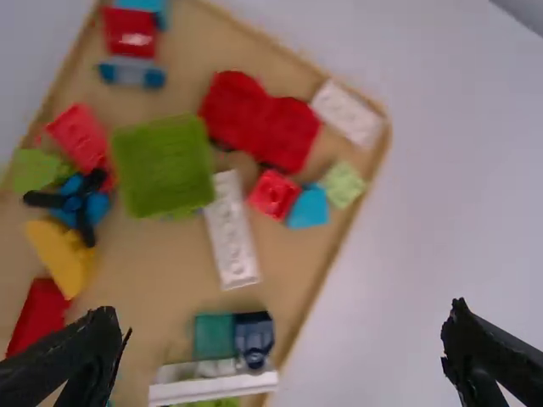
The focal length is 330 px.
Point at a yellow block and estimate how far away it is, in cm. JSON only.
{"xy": [63, 252], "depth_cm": 24.0}
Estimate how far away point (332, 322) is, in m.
0.310
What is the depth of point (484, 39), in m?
0.323
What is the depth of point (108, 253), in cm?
27.5
